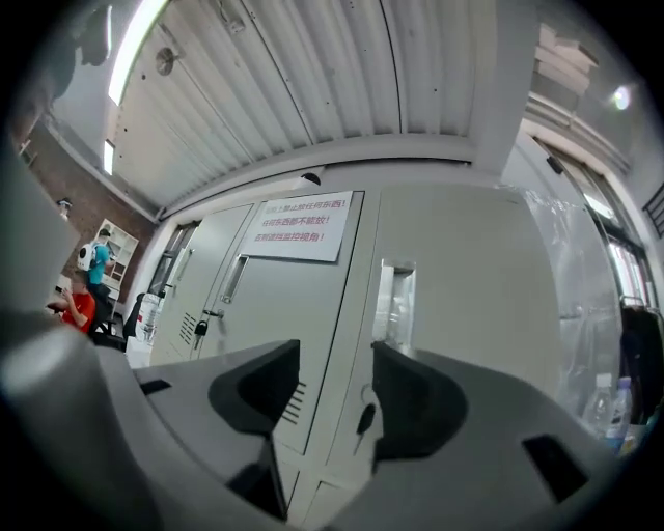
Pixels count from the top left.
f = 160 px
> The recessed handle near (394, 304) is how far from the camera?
I'd estimate 17.1 cm.
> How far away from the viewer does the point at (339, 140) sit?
108.1 cm, roughly.
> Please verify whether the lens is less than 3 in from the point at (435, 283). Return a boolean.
False
